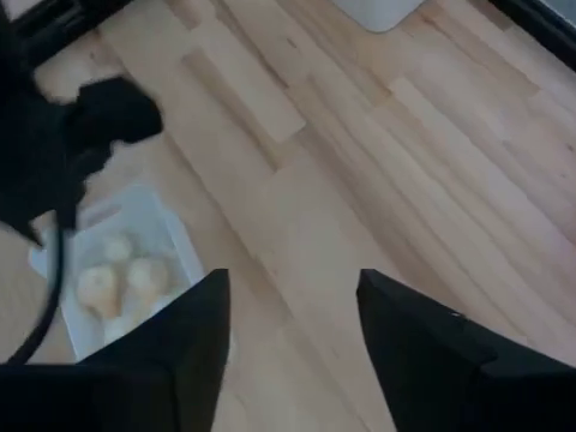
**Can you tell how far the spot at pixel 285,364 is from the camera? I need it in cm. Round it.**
about 38 cm

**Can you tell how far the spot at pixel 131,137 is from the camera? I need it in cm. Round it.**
about 25 cm

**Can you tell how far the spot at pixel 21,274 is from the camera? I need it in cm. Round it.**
about 43 cm

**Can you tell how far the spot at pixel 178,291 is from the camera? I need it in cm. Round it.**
about 41 cm

